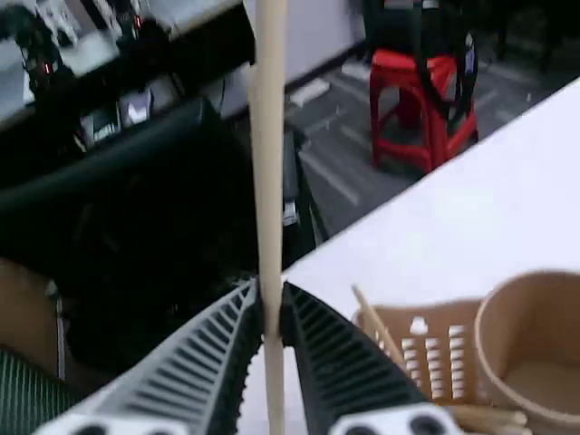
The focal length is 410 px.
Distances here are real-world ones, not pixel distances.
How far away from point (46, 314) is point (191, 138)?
0.980 m

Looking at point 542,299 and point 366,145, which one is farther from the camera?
point 366,145

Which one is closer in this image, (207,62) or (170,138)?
(170,138)

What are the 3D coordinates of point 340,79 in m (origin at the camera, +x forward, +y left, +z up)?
(2.020, -0.243, 0.679)

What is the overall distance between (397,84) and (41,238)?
3.585ft

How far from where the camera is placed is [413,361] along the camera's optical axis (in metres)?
0.292

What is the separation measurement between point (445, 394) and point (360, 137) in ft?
4.808

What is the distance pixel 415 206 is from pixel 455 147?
999mm

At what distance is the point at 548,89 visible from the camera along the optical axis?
1.582 metres

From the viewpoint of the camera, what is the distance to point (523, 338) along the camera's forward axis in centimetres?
24.9

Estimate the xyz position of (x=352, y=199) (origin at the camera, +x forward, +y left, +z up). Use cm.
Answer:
(146.5, -21.9, 6.2)

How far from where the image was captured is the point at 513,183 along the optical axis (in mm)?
478

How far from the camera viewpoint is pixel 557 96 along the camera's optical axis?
547 millimetres

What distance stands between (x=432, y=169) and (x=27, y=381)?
52.05 inches

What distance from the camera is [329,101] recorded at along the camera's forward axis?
75.67 inches

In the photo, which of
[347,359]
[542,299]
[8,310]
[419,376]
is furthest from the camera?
[8,310]

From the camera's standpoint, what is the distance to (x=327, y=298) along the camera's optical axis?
45.3cm

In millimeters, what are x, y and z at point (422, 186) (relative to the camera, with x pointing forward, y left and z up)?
(516, -166, 39)

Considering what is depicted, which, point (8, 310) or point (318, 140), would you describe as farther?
point (318, 140)

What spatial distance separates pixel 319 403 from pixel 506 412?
0.150 meters

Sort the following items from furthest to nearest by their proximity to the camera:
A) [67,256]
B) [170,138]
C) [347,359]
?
[67,256] → [170,138] → [347,359]

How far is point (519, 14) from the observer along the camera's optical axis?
1834 millimetres

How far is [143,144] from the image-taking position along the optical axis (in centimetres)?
47.3
